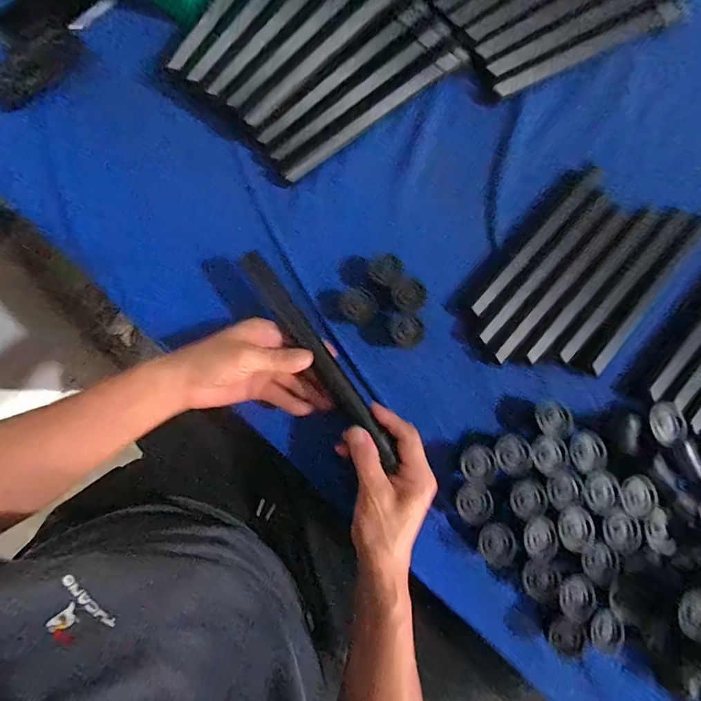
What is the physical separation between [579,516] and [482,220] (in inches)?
12.48

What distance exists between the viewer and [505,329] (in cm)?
42.2

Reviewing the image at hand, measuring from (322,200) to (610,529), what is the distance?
443 mm

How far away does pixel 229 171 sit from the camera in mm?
439

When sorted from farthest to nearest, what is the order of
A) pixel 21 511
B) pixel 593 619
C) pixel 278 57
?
pixel 278 57, pixel 593 619, pixel 21 511

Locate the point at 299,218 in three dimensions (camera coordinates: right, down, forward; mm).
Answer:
(-56, -145, 443)

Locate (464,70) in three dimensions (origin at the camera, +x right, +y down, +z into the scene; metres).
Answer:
(0.129, -0.316, 0.456)

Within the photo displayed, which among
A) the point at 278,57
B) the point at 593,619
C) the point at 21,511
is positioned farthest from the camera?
the point at 278,57

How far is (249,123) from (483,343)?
13.50 inches

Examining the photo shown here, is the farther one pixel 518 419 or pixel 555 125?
pixel 555 125

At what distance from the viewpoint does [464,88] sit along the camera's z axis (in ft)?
1.498

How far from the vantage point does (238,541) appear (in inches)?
15.90

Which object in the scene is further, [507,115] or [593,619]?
[507,115]

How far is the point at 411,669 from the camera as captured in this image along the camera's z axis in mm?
353

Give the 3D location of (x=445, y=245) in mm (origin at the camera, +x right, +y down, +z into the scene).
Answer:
(105, -116, 444)

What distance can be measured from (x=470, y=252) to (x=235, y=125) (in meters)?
0.289

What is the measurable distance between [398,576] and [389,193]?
0.387 metres

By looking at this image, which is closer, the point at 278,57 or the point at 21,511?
the point at 21,511

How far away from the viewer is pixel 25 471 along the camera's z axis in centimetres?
31.6

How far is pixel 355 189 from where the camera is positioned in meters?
0.451

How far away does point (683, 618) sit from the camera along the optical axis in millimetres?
348

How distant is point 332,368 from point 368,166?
0.237 meters

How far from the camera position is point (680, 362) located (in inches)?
16.24
